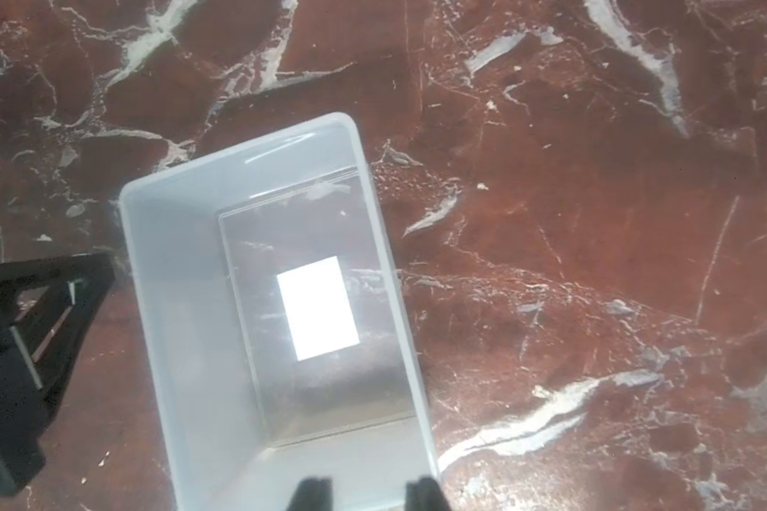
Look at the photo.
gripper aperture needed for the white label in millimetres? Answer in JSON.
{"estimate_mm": 36}

